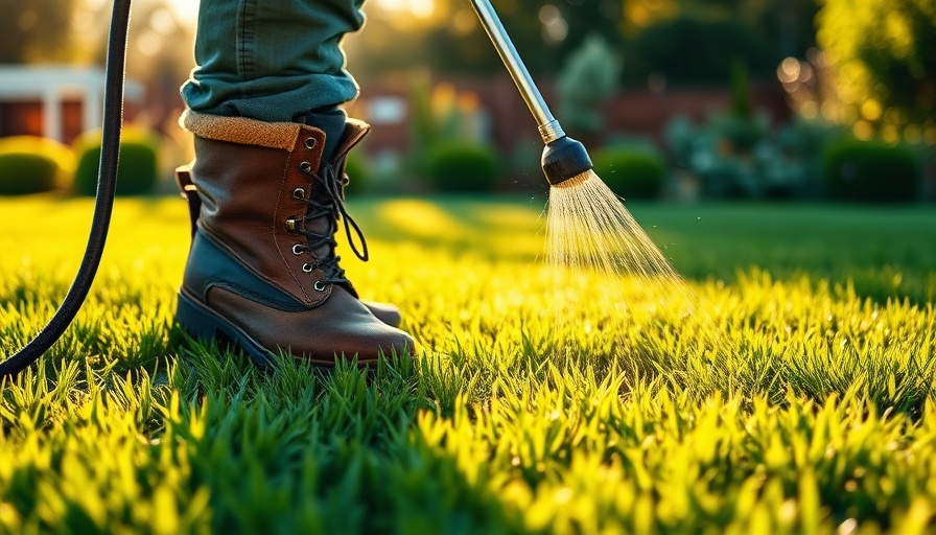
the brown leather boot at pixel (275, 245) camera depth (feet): 5.6
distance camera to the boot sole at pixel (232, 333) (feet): 5.7
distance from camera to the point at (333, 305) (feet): 5.6
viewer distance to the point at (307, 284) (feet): 5.6
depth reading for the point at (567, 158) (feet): 5.3
